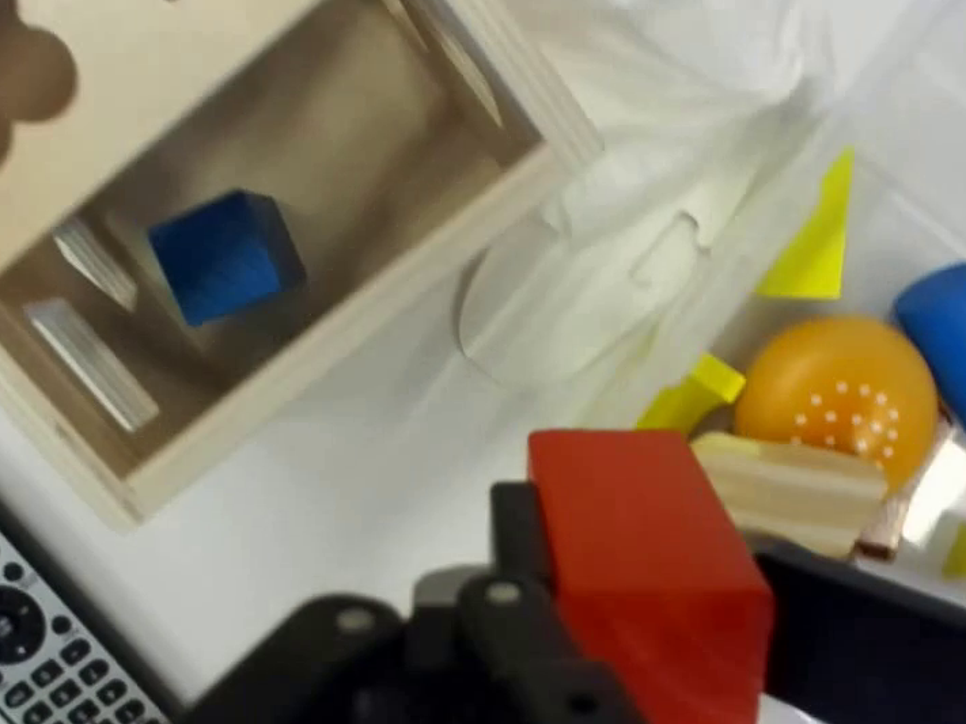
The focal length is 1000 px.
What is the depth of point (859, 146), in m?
0.322
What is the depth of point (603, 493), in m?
0.157
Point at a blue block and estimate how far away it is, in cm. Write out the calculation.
Position in the image: (218, 264)
Edges: (204, 204), (251, 308)
Apparent size = sqrt((251 - 204)^2 + (308 - 204)^2) = 114 px
True size: about 3.1 cm
Distance = focal length * true size / apparent size = 1000 * 3.1 / 114 = 27.2 cm
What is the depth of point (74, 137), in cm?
21.5
